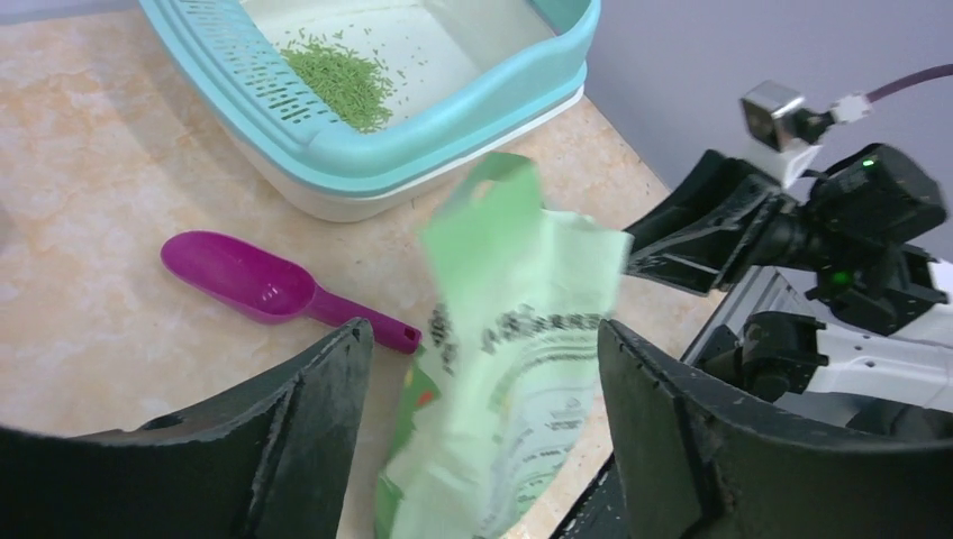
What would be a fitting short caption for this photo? Robot gripper with a green bag
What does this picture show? Black gripper fingers are around a pale green bag with printed text, near a purple scoop and a blue and white tray holding small green pellets, with another robotic gripper at the right.
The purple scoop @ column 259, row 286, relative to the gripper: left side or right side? Left.
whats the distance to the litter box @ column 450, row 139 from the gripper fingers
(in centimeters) About 36.1 cm.
